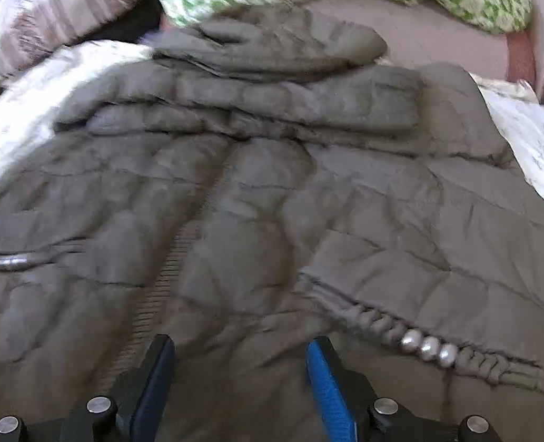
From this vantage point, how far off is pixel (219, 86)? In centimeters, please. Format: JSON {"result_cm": 26}
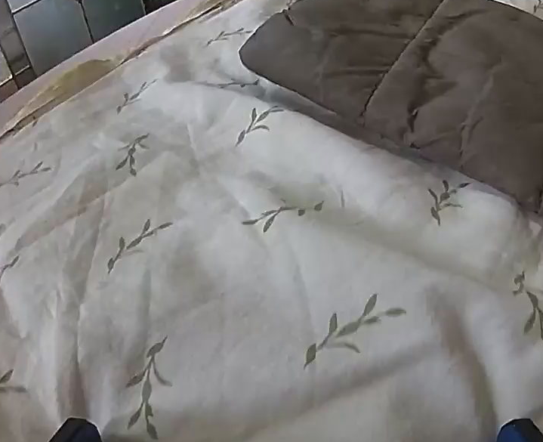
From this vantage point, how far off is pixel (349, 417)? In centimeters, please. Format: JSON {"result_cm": 10}
